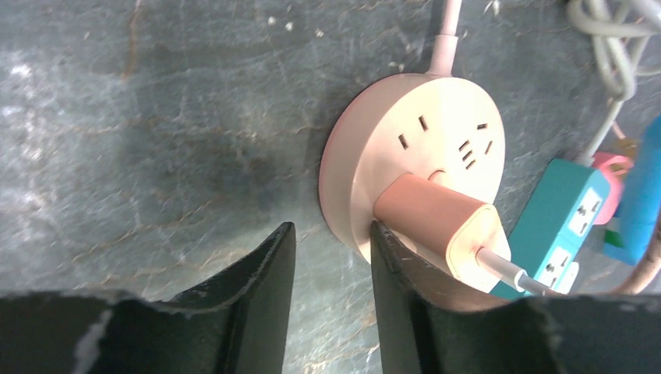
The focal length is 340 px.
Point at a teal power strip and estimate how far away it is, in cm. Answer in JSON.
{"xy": [556, 220], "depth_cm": 24.6}
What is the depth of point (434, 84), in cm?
14.3
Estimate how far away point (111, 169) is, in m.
0.118
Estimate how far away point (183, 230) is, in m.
0.138
